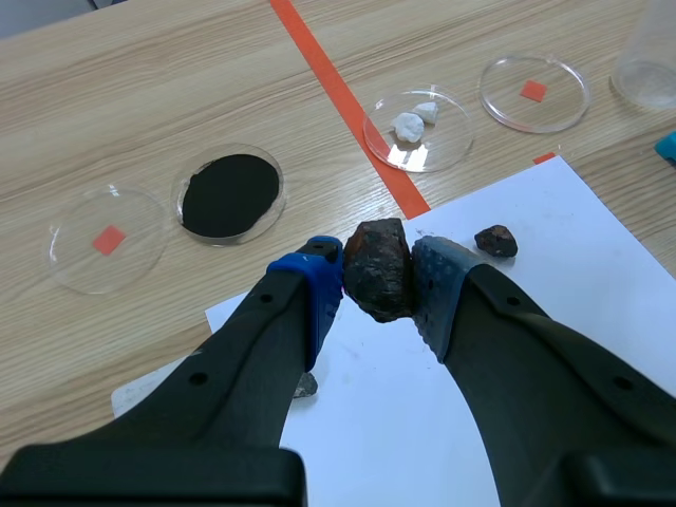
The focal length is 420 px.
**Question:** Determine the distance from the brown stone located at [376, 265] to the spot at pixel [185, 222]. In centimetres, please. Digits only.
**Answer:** 22.8

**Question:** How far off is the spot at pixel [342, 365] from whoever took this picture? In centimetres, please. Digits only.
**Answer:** 26.5

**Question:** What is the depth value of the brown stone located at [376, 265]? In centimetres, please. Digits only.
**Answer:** 13.3

